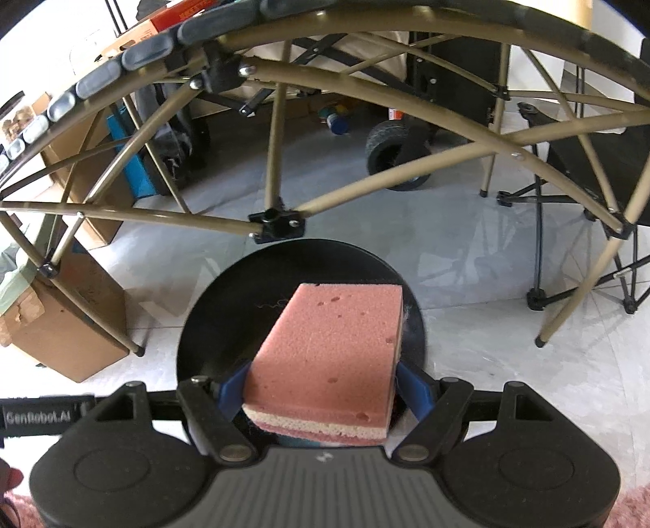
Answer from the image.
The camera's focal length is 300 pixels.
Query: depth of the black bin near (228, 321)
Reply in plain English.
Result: The range from the camera to the black bin near (228, 321) is 323 millimeters.
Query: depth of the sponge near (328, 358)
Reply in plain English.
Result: The range from the camera to the sponge near (328, 358) is 130 millimeters.
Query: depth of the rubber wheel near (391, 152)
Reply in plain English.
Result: The range from the camera to the rubber wheel near (391, 152) is 672 millimeters.
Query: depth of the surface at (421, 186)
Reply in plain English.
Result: The range from the camera to the surface at (421, 186) is 745 millimeters.
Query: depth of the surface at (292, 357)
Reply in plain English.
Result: The range from the camera to the surface at (292, 357) is 134 millimeters.
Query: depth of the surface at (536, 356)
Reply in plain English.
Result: The range from the camera to the surface at (536, 356) is 455 millimeters.
